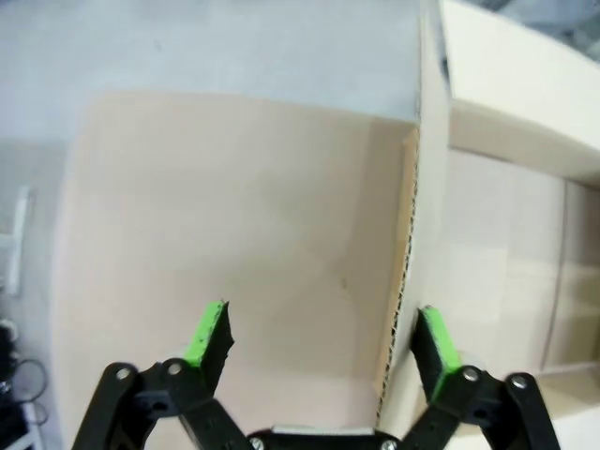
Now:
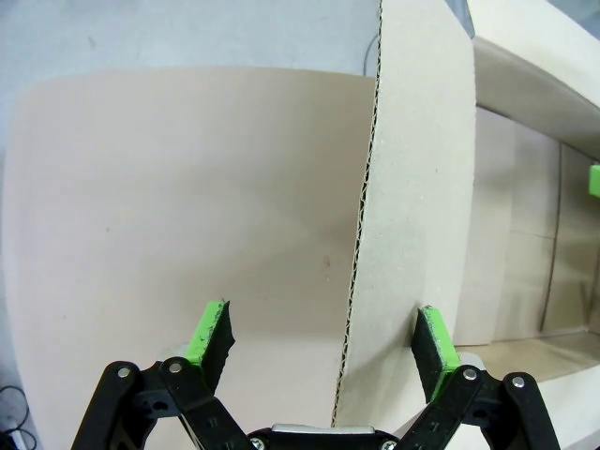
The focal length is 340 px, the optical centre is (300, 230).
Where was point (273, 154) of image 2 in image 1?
[307, 183]
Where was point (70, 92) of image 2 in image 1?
[132, 104]
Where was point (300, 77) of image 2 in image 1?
[339, 115]
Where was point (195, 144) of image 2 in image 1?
[239, 167]
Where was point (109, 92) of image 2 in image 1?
[167, 110]
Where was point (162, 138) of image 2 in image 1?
[211, 157]
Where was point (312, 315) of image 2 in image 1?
[324, 331]
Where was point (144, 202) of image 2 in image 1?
[189, 211]
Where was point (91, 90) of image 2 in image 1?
[151, 106]
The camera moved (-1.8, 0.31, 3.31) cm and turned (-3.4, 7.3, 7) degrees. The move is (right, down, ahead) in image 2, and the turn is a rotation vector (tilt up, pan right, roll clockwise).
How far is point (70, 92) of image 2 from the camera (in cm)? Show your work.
Same point in image 1: (132, 104)
Lens distortion: too large to triangulate
Depth by eye: about 25.4 cm
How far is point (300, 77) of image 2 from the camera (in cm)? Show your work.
Same point in image 1: (339, 115)
Lens distortion: too large to triangulate
Depth by eye: about 28.7 cm
